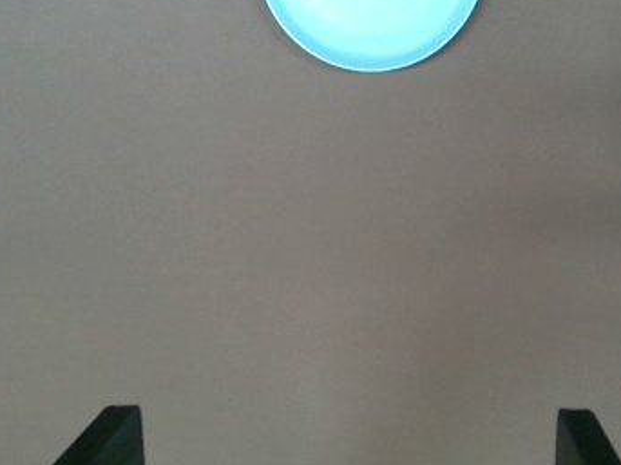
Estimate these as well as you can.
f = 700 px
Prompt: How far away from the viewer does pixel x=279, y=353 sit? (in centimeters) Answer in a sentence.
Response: Pixel x=279, y=353 sits 68.8 cm from the camera.

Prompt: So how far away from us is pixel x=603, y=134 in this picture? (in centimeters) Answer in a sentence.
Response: In this image, the depth of pixel x=603, y=134 is roughly 57.6 cm.

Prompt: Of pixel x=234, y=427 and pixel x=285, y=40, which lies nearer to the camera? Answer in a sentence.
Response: For pixel x=234, y=427 versus pixel x=285, y=40, closer to the camera is pixel x=285, y=40.

